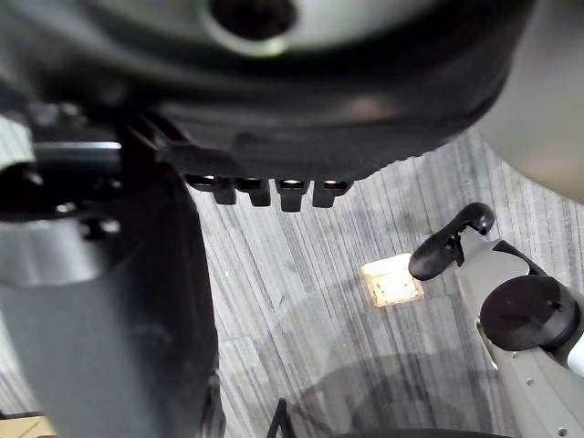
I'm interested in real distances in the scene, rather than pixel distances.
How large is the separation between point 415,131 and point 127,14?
54 mm

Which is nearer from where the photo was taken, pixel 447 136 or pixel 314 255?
pixel 447 136

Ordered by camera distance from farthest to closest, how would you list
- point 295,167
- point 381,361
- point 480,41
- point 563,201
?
point 381,361 → point 563,201 → point 295,167 → point 480,41

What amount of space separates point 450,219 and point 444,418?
523 mm

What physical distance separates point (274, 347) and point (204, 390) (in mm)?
775

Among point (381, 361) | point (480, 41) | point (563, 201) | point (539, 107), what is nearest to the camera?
point (480, 41)

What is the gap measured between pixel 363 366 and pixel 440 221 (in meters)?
0.426

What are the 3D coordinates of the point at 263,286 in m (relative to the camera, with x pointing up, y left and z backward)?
(-0.172, 0.091, -0.740)

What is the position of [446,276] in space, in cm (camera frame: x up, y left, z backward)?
(-12.1, -33.1, -60.7)

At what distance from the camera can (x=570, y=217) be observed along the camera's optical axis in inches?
20.36

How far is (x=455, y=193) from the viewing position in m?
0.559

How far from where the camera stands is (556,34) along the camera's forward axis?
123 mm

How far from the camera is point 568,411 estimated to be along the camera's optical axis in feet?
0.707

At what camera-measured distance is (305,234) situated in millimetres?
671

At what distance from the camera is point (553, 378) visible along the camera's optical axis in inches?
9.40

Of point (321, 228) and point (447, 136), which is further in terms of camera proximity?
point (321, 228)

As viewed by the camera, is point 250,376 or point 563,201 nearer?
point 563,201

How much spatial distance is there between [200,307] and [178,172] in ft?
0.111

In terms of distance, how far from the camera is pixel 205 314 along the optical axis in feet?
0.238

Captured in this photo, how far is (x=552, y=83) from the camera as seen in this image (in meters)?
0.141

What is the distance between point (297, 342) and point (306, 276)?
0.204 m

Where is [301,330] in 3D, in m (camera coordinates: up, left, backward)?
(-0.293, -0.012, -0.743)

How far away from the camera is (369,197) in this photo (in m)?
0.607
